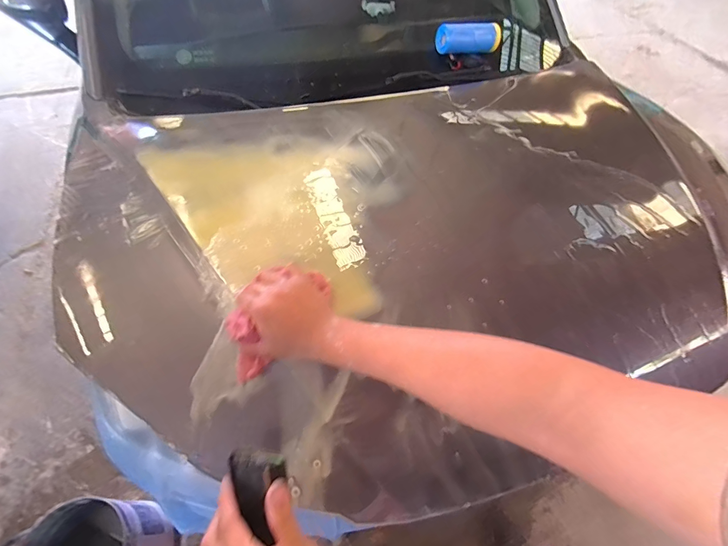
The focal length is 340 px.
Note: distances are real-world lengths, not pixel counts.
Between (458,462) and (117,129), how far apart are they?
907mm

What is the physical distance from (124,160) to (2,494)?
1.487 m

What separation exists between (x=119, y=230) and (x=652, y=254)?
0.915 m

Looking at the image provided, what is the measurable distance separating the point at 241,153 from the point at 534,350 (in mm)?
594

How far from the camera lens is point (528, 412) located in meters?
0.292

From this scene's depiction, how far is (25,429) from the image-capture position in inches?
53.16

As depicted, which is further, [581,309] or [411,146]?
[411,146]

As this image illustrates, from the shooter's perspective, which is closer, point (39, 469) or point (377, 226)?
point (377, 226)

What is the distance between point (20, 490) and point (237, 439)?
4.907 ft

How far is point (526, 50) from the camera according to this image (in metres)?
1.836

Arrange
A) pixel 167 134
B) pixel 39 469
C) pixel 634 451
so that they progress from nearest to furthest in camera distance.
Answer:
pixel 634 451, pixel 167 134, pixel 39 469

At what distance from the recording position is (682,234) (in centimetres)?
62.4

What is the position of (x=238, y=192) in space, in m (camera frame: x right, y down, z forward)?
(-0.216, -0.139, 0.590)

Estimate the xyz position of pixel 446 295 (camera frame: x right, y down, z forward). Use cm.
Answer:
(12.4, 3.4, 51.6)

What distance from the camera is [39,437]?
1.357 meters

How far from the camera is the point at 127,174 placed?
0.631 meters

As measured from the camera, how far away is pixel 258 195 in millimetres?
586

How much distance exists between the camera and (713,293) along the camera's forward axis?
595 millimetres

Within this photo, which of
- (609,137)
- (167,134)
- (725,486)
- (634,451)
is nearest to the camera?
(725,486)

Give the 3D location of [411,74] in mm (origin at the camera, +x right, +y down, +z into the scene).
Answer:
(129, -532, 921)

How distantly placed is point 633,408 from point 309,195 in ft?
1.641

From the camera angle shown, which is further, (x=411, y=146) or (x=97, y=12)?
(x=97, y=12)

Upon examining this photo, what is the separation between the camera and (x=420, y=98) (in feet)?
2.650
